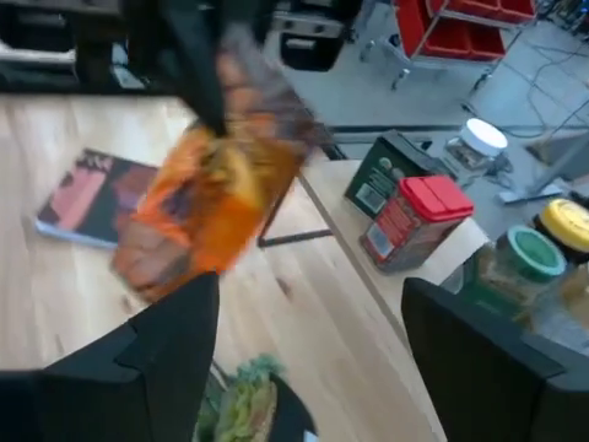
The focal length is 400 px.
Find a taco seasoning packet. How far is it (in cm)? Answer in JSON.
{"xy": [223, 177], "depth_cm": 15.6}
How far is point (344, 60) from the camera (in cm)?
307.9
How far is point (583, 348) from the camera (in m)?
0.276
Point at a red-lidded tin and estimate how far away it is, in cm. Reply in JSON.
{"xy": [428, 206], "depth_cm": 31.8}
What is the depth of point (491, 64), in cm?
343.6
